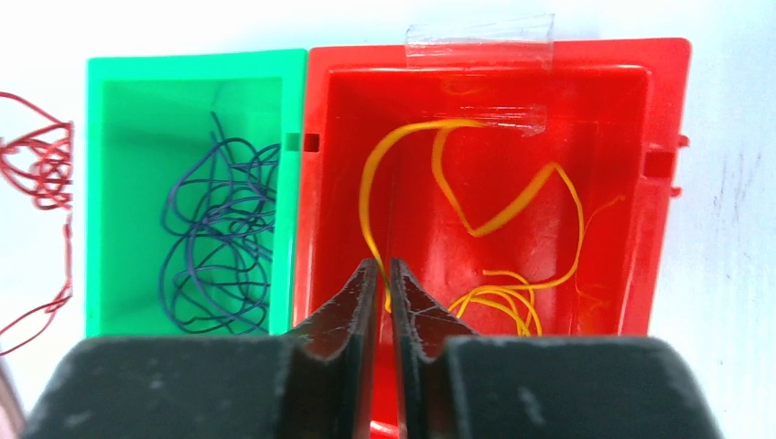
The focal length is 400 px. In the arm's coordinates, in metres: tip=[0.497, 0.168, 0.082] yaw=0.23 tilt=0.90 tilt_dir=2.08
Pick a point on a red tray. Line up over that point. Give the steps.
Red tray: at (609, 89)
Spot straight below the gripper: (425, 247)
Offset right in the picture ≈ 0.075 m
Offset up in the picture ≈ 0.058 m
Picture right, in the arm's axes = (cos(yaw), sin(yaw)) = (cos(0.23), sin(0.23)) = (0.974, 0.228)
Picture up, in the arm's axes = (-sin(yaw), cos(yaw)) = (-0.228, 0.974)
Move = offset right · picture right + offset up · picture up = 0.075 · (0.974, 0.228) + 0.058 · (-0.228, 0.974) = (0.060, 0.074) m
New position = tip + move = (0.497, 0.168) + (0.060, 0.074) = (0.557, 0.242) m
Distance to move = √(0.060² + 0.074²) = 0.095 m
Lined up already (within 0.02 m)? 0.095 ≥ 0.02, so no
